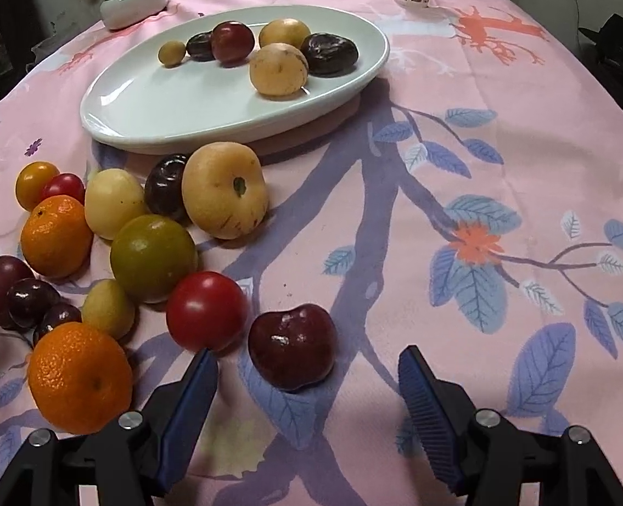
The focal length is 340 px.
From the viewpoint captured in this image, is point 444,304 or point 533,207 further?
point 533,207

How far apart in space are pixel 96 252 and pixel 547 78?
39.8 centimetres

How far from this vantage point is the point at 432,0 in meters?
0.389

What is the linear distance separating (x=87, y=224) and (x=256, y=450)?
14.4 cm

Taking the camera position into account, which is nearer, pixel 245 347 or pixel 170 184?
pixel 245 347

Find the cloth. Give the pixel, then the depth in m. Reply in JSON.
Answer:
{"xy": [507, 172], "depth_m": 0.177}

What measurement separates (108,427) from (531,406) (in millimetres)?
145

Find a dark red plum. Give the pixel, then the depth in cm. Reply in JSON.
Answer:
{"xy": [293, 346], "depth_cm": 11.2}

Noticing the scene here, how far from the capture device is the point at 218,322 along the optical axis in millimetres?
118

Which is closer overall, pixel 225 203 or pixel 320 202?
pixel 225 203

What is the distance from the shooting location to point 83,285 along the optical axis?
0.152 meters

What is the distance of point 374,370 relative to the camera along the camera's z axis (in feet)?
0.406

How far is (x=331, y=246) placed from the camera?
0.516 feet

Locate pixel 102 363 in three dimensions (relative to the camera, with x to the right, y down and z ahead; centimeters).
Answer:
(-7.7, 4.0, 10.2)

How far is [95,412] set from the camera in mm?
93

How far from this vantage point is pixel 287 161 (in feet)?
0.639

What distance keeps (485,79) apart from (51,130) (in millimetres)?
426

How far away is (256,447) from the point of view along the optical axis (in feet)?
0.354

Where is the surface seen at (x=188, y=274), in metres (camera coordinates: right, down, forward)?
(-0.051, 0.009, 0.134)
